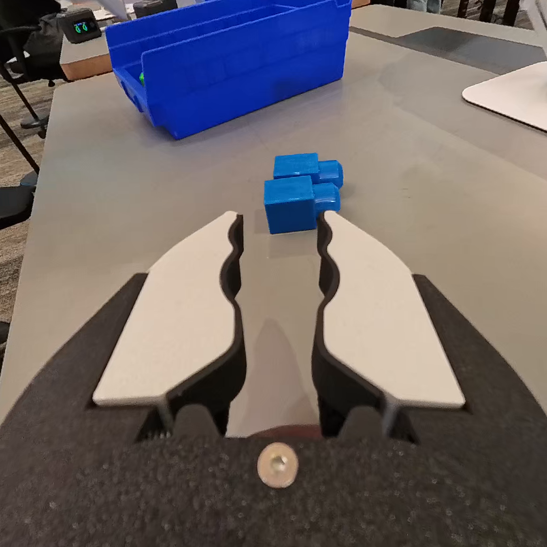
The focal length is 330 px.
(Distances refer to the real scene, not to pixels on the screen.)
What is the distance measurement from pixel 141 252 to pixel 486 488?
26.7 cm

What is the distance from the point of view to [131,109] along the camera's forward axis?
0.483 m

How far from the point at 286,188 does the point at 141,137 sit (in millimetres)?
272

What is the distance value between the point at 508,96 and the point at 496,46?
0.199m

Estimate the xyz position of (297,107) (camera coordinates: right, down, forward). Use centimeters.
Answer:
(3.2, -22.3, 41.1)

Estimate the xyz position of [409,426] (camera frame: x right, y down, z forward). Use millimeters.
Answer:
(25, 27, 62)

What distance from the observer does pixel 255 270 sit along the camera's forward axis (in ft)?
0.787

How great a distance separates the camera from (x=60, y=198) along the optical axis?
342 millimetres

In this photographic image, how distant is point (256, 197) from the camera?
29.7 centimetres

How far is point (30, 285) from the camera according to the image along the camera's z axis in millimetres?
265

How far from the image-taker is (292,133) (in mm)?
366

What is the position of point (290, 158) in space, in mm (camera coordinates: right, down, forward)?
(15, -101, 274)

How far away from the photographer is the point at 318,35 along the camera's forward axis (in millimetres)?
384

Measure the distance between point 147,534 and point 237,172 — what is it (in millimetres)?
316

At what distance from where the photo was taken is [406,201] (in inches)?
10.40

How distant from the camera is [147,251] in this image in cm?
27.0

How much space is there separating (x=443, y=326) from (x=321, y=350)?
0.100ft
